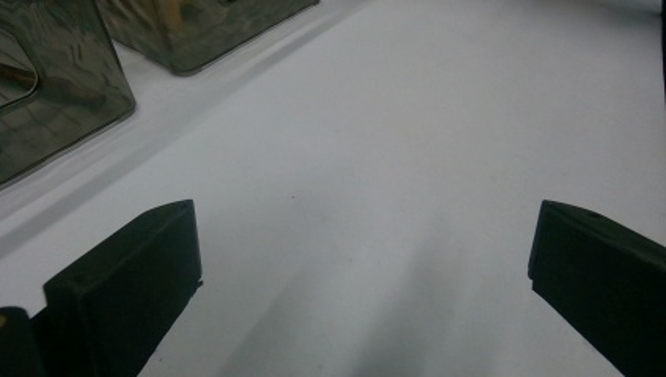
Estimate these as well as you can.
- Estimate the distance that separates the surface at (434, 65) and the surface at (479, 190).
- 113 mm
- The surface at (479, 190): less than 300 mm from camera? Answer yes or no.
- Yes
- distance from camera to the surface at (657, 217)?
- 175 mm
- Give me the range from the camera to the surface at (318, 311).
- 127 mm
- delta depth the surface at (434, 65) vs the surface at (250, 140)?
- 64 mm
